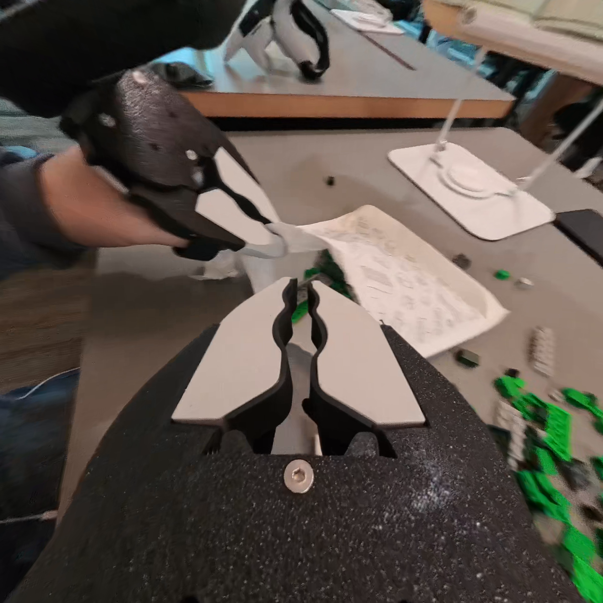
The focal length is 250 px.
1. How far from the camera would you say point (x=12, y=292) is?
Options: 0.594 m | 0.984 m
0.984 m
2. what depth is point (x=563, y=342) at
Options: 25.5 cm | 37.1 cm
25.5 cm
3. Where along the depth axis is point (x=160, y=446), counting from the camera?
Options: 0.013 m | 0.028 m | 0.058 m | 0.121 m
0.058 m
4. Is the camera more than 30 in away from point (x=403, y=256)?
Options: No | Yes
No
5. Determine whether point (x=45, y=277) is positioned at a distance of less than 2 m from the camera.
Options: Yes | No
Yes
